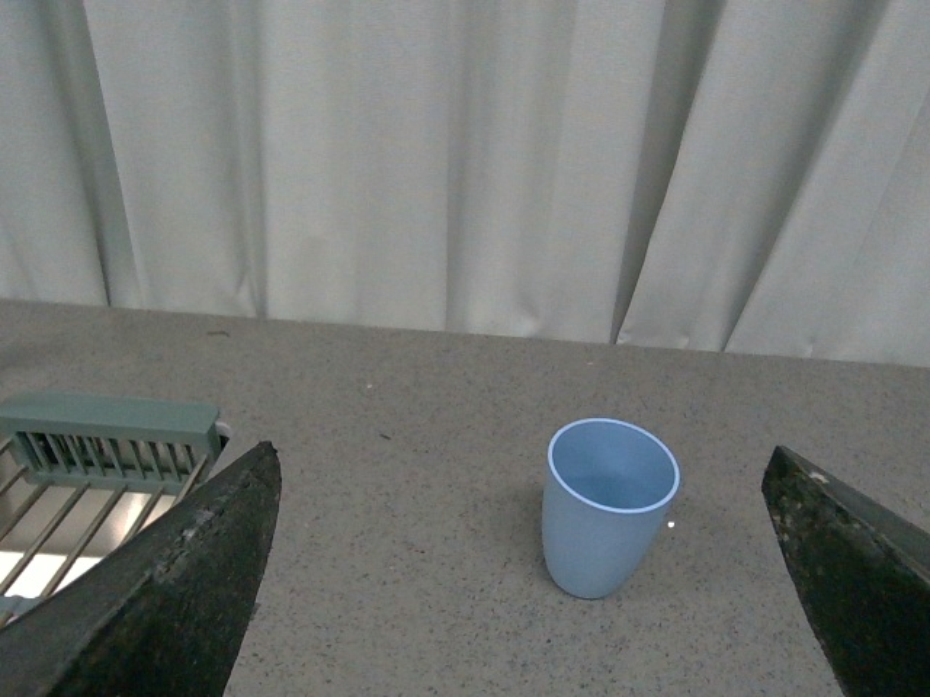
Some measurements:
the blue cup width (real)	7.0 cm
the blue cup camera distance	40.0 cm
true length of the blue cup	11.7 cm
